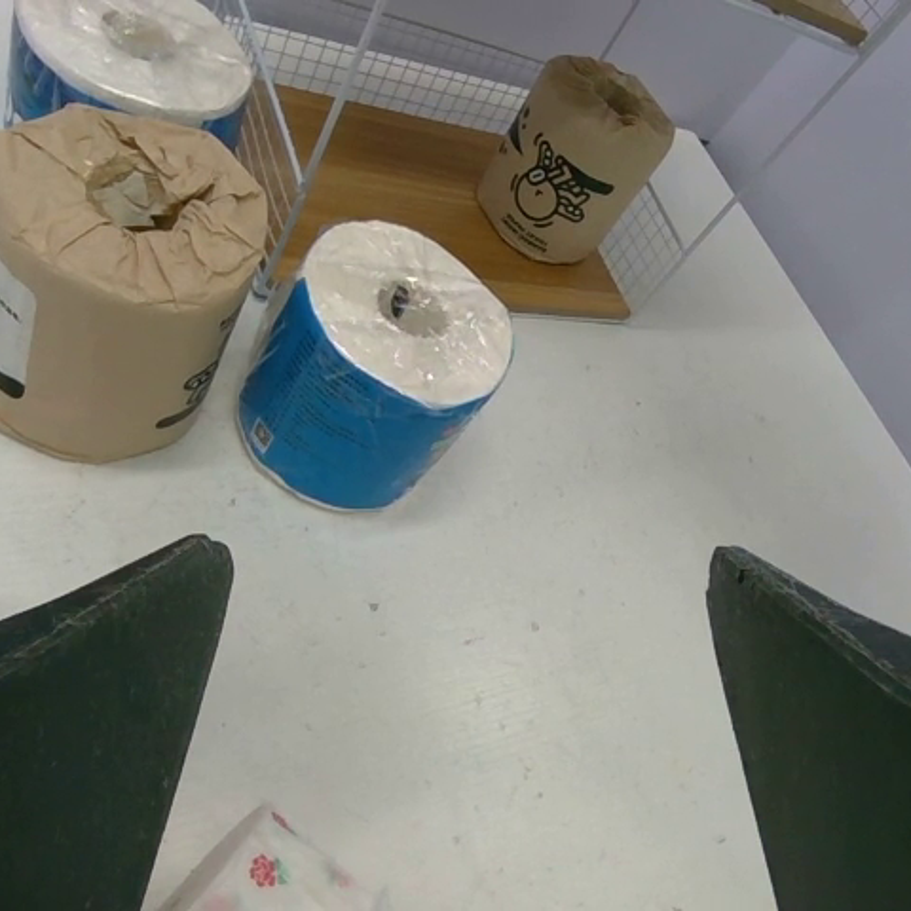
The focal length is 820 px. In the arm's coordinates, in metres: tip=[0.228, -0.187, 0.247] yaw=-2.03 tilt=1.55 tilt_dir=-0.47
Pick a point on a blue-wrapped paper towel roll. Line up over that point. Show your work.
Blue-wrapped paper towel roll: pixel (388, 342)
Going straight down, the gripper lands at: (176, 842)
Gap right in the picture ≈ 0.024 m
Gap up in the picture ≈ 0.190 m
Picture right, in the arm's axes = (cos(yaw), sin(yaw)) = (cos(-2.03), sin(-2.03)) = (-0.443, -0.896)
Picture up, in the arm's axes = (-sin(yaw), cos(yaw)) = (0.896, -0.443)
Move = gap right · picture right + gap up · picture up = 0.024 · (-0.443, -0.896) + 0.190 · (0.896, -0.443) = (0.160, -0.106) m
Target = tip + move = (0.228, -0.187) + (0.160, -0.106) = (0.388, -0.293) m
Distance to move = √(0.160² + (-0.106)²) = 0.192 m
Lined up already (within 0.02 m)? 0.192 ≥ 0.02, so no
